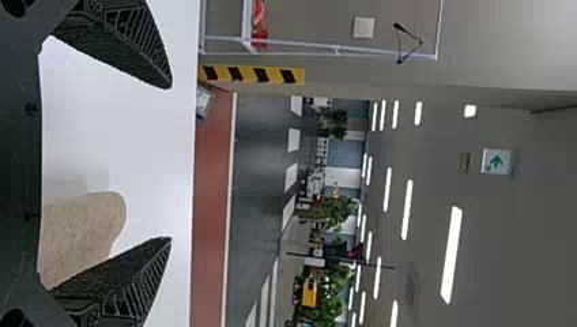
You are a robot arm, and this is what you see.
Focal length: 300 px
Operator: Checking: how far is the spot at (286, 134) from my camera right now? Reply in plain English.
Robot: Approximately 6.24 m.
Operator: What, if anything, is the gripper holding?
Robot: The gripper's fingers are open and do not appear to be holding anything.
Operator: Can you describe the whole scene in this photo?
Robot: The photo is turned sideways and shows a white surface with a tan, fabric-like item on it, next to black ribbed gripper fingers. Beyond it is a large indoor space with a dark floor, a reddish strip, green plants and rows of ceiling lights.
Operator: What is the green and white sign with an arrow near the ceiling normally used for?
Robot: Showing the way to an exit
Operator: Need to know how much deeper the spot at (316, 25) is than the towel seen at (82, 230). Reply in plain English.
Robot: The gap is 1.70 m.
